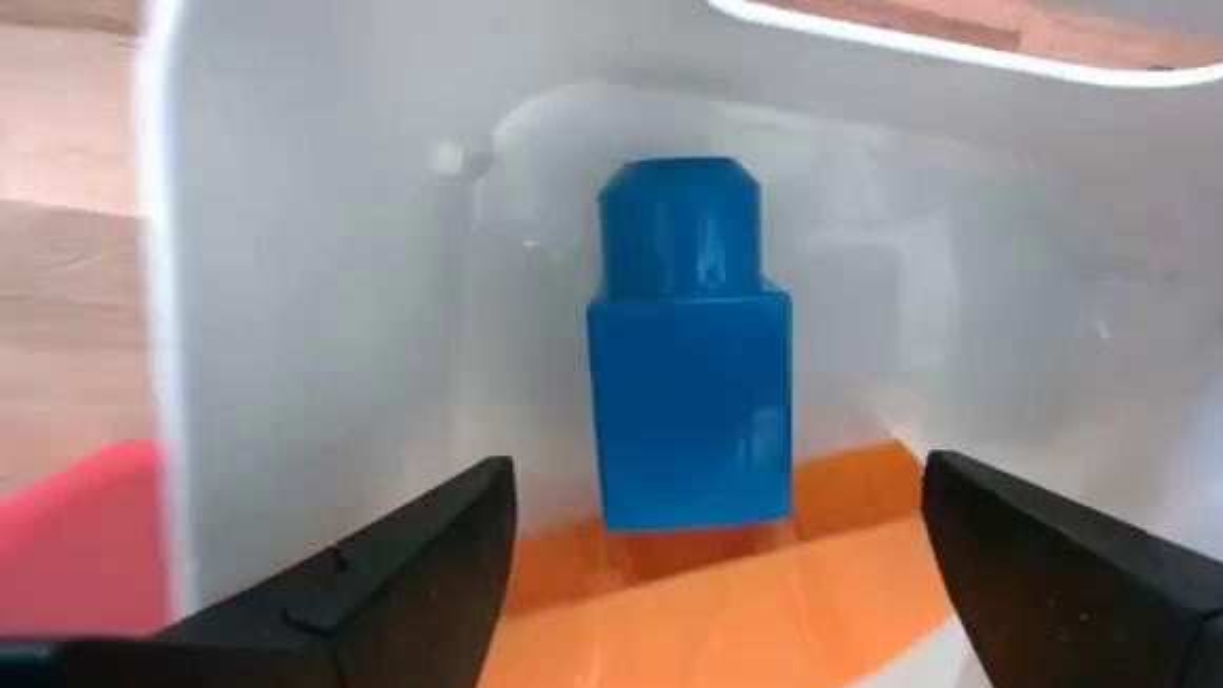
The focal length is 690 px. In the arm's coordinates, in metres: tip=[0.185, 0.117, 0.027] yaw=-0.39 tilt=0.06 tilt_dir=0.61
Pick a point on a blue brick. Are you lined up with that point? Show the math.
Blue brick: pixel (692, 402)
Spot straight below the gripper: (739, 490)
Offset right in the picture ≈ -0.008 m
Offset up in the picture ≈ 0.015 m
Picture right, in the arm's axes = (cos(yaw), sin(yaw)) = (cos(-0.39), sin(-0.39)) = (0.925, -0.380)
Picture up, in the arm's axes = (-sin(yaw), cos(yaw)) = (0.380, 0.925)
Move = offset right * picture right + offset up * picture up = -0.008 * (0.925, -0.380) + 0.015 * (0.380, 0.925) = (-0.002, 0.017) m
New position = tip + move = (0.185, 0.117) + (-0.002, 0.017) = (0.183, 0.134) m
Distance to move = sqrt((-0.002)^2 + 0.017^2) = 0.017 m
Lined up (within 0.02 m)? 0.017 < 0.02, so yes
